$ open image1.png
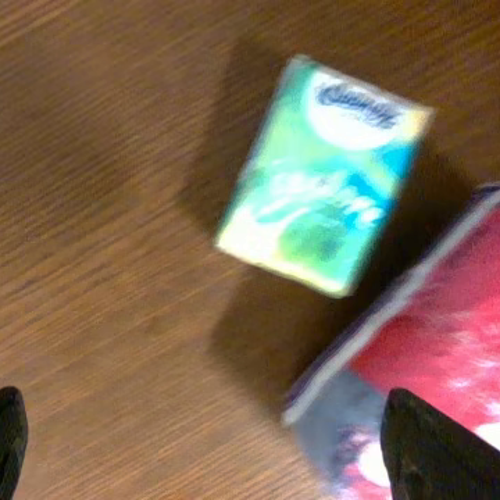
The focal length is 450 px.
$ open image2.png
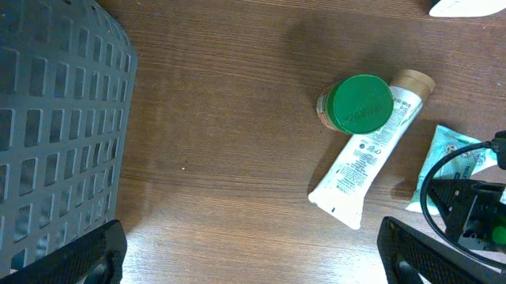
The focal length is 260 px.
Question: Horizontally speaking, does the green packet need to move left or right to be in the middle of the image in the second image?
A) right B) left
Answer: B)

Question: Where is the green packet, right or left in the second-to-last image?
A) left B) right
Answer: B)

